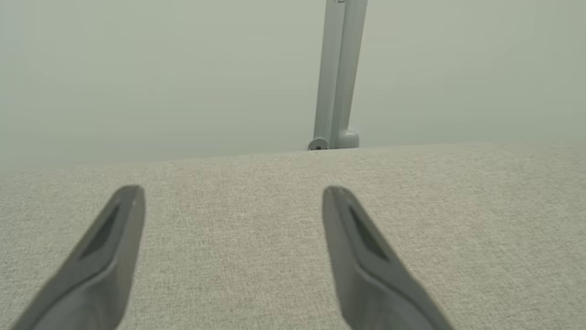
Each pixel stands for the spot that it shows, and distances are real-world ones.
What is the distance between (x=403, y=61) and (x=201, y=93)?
13.64 inches

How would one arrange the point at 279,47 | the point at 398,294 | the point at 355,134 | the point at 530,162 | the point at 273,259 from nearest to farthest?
the point at 398,294
the point at 273,259
the point at 530,162
the point at 279,47
the point at 355,134

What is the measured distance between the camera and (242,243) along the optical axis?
1.082 feet

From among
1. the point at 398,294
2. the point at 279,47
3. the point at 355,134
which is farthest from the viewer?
the point at 355,134

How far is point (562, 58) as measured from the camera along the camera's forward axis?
0.871 metres

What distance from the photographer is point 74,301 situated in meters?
0.068

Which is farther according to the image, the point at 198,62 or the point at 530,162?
the point at 198,62

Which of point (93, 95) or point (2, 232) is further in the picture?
point (93, 95)

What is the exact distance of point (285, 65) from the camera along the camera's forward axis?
29.23 inches

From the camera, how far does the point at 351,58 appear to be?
2.541 feet

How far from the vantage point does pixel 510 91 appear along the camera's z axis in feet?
2.889

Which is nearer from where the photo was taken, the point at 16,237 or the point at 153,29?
the point at 16,237

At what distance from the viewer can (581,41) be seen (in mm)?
862

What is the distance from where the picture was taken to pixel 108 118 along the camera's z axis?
0.708 m

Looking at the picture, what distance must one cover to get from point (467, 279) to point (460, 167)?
17.6 centimetres

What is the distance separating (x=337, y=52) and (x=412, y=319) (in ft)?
2.355

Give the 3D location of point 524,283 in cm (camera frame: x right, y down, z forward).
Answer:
(15.1, 7.8, 31.8)

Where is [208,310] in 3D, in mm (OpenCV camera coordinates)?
(-52, 90, 271)

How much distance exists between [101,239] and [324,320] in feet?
0.702

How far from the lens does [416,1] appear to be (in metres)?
0.756

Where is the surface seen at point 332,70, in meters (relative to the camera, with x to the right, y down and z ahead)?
(0.065, -0.158, 0.771)

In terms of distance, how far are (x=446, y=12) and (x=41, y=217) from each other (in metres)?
0.691

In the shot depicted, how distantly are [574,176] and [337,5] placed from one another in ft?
1.359
